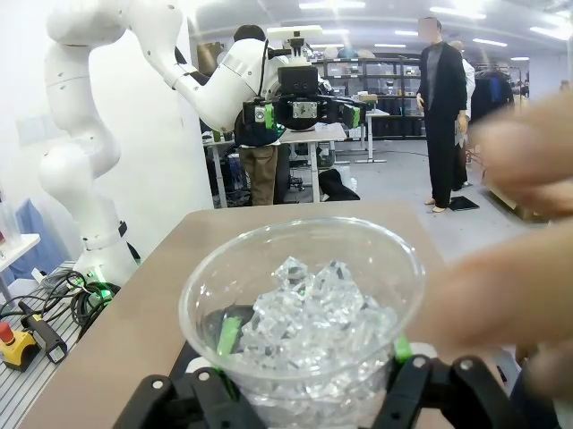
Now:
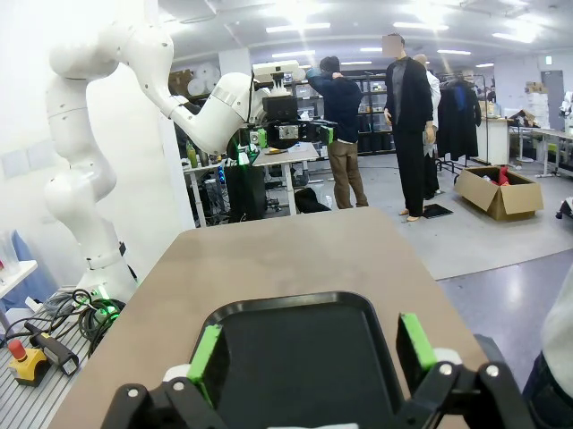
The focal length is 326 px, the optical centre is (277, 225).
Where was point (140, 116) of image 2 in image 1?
[159, 87]
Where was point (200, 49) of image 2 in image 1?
[231, 22]
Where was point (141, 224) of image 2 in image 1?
[155, 198]
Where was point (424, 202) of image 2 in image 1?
[452, 193]
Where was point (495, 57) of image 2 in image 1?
[531, 52]
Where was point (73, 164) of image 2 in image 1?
[73, 137]
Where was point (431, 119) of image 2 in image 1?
[464, 108]
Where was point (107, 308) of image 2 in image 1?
[102, 292]
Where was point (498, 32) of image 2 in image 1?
[535, 26]
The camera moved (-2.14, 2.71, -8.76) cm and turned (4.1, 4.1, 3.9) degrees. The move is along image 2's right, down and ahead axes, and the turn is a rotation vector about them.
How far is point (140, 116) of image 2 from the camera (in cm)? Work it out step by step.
In image 1: (159, 87)
Lens distortion: too large to triangulate
Depth by eye ≈ 166.7 cm
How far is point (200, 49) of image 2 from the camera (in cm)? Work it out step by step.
In image 1: (231, 22)
Lens distortion: too large to triangulate
Depth by eye ≈ 512.1 cm
